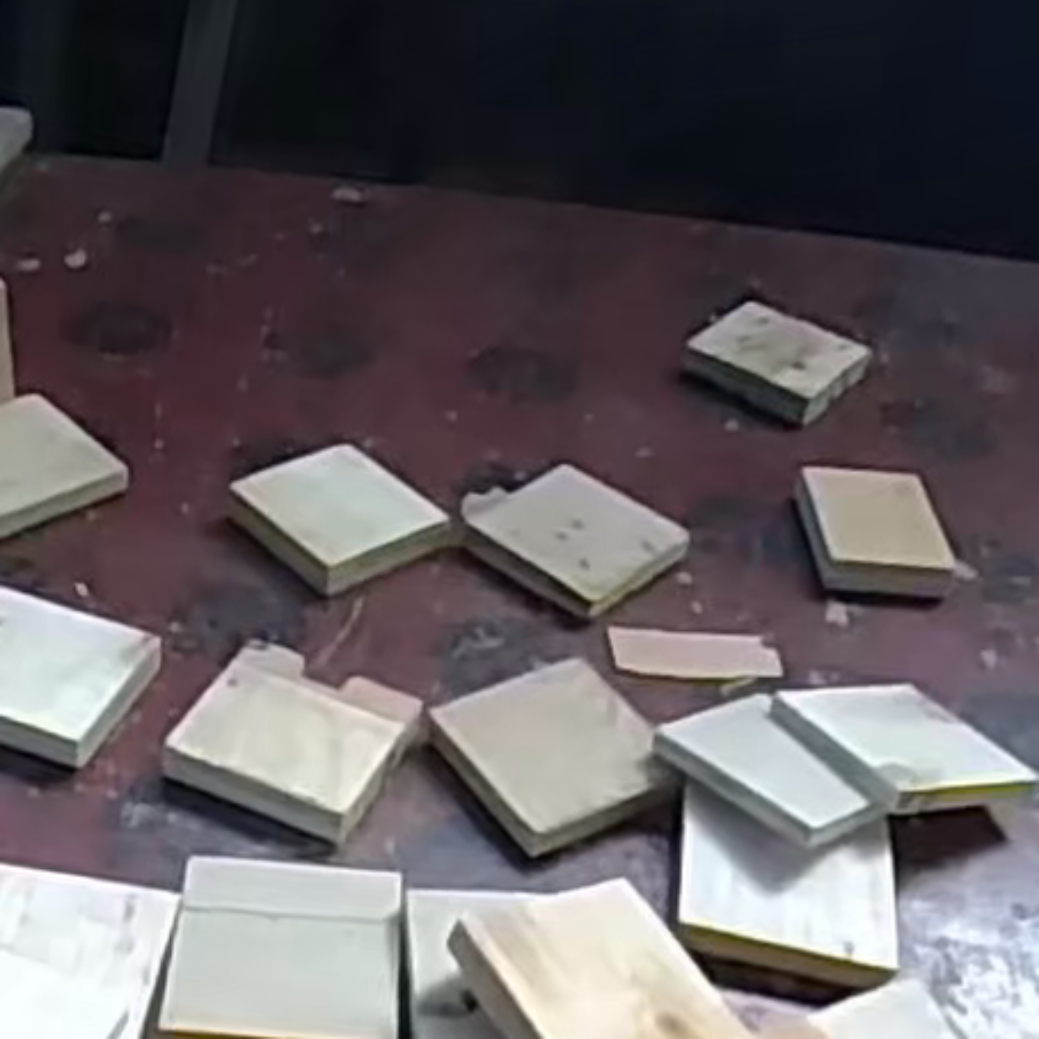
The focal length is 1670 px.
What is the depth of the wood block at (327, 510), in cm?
90.1
